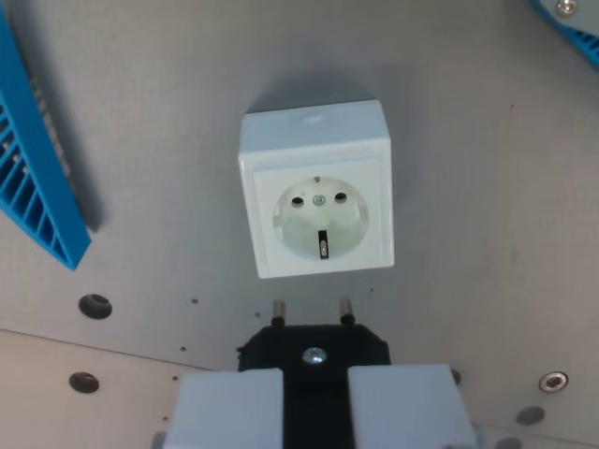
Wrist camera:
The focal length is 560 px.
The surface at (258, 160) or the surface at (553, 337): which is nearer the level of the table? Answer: surface at (553, 337)
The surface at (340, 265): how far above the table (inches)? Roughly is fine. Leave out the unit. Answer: 2
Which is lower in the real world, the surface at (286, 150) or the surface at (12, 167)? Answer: surface at (12, 167)
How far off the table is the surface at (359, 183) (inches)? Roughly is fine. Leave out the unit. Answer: 2
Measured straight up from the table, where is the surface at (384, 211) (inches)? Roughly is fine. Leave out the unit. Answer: 2
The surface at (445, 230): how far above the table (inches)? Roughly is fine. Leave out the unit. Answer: 0
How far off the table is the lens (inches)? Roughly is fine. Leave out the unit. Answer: 10
